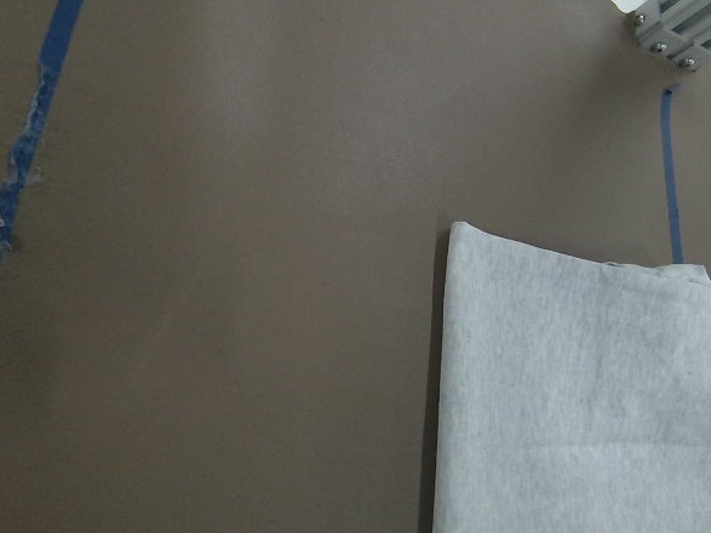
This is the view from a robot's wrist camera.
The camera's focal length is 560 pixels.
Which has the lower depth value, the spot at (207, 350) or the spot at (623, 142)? The spot at (207, 350)
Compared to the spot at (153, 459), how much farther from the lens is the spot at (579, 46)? 18.2 cm
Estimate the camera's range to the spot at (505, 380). 30.1 cm
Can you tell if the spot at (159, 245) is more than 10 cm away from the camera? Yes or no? Yes
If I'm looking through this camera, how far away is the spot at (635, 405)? 33.4 cm
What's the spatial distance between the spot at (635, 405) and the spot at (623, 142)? 18.4 cm
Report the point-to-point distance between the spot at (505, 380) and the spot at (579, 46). 25.9 cm
